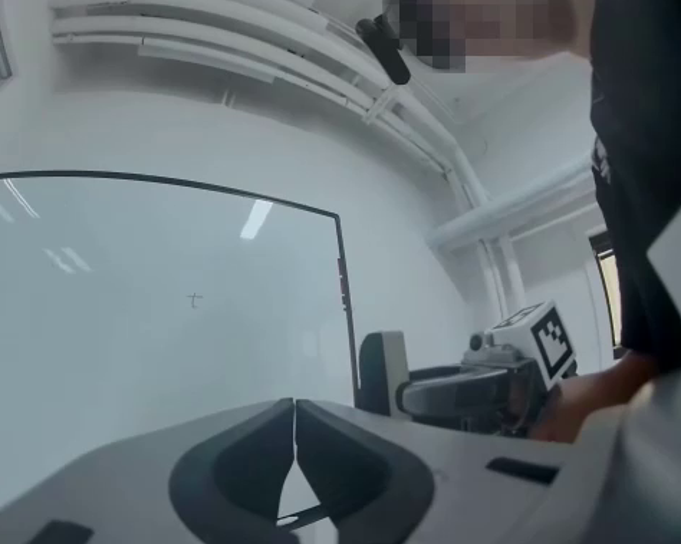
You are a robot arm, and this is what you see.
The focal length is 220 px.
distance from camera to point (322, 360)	0.561 m.
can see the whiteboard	True.
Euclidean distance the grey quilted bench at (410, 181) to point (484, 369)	Not in this picture.
